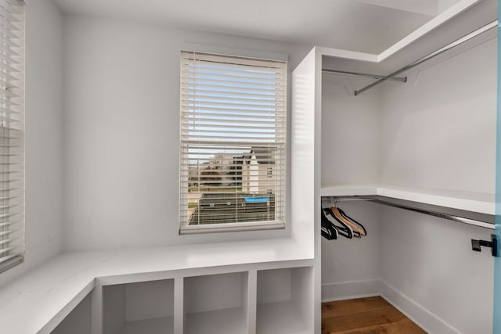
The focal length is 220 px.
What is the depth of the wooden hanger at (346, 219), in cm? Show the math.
Edges: (334, 205), (363, 236)
Real size ≈ 31.8 cm
Size in pixels = √((363 - 334)² + (236 - 205)²) = 42 px
Depth = focal length × real size / size in pixels = 220 × 31.8 / 42 = 166.6 cm
